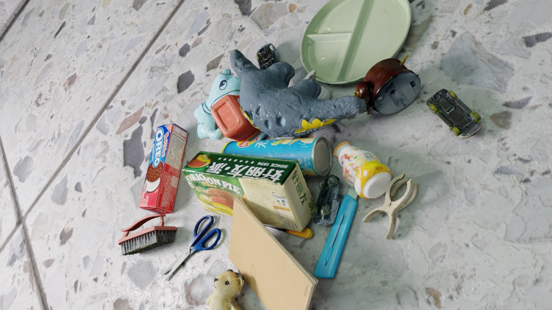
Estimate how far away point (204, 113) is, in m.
0.881
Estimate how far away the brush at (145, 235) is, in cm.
87.7
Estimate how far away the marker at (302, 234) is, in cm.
71.3
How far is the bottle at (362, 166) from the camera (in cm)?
64.5
